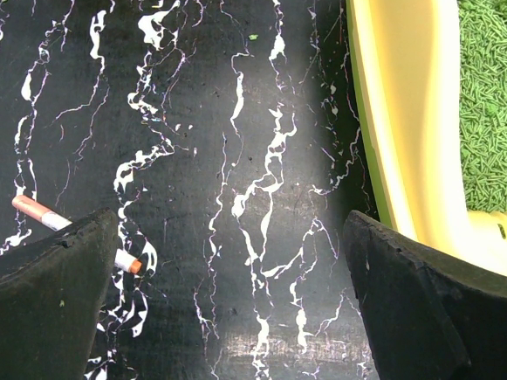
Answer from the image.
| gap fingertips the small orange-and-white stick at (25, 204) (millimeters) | 247 |
